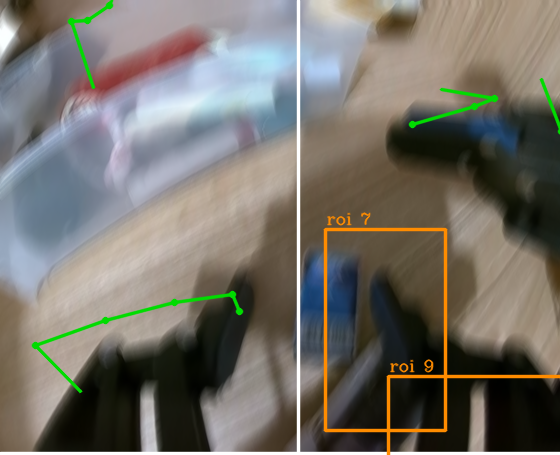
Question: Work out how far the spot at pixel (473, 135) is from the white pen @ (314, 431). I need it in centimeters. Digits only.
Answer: 13.7

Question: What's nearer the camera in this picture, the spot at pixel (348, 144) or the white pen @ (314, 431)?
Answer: white pen @ (314, 431)

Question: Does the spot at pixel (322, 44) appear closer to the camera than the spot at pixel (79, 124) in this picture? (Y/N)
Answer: N

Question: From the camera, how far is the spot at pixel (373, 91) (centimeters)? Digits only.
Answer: 20.6

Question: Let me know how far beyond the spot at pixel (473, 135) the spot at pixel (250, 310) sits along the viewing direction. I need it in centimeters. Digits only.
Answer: 3.0

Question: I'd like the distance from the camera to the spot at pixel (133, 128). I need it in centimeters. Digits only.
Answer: 10.0

